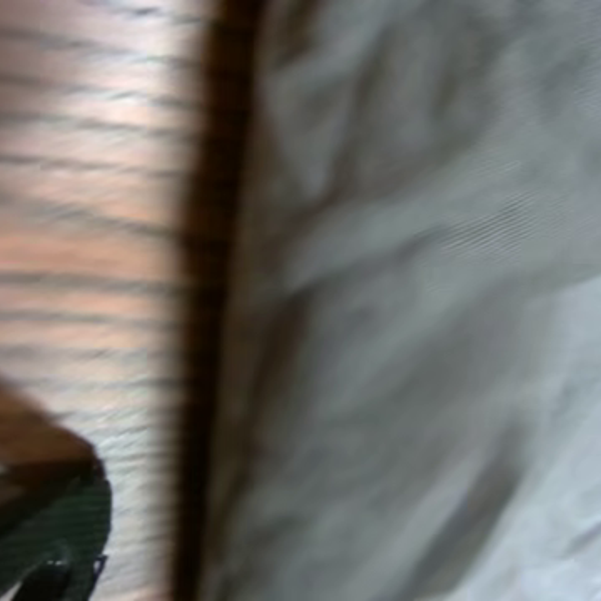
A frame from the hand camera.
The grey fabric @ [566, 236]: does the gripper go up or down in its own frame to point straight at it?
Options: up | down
up
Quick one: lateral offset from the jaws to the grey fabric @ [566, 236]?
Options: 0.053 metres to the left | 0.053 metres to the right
0.053 metres to the right
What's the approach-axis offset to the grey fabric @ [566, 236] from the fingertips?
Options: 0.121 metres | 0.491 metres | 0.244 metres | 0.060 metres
0.060 metres
